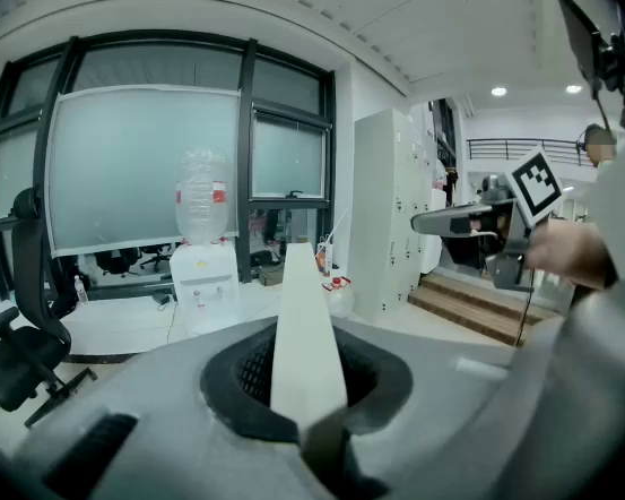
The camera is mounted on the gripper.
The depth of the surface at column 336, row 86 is 138.5 cm.
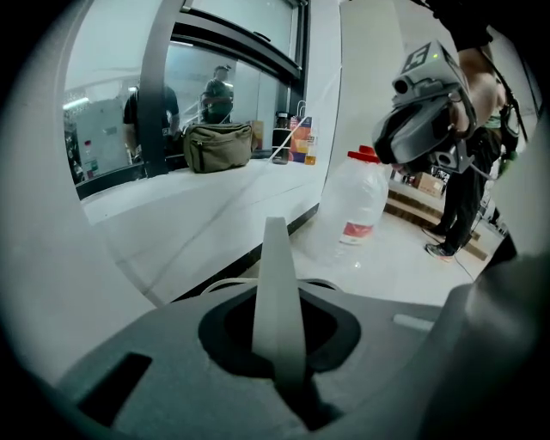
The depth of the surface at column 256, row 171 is 43.1 cm.
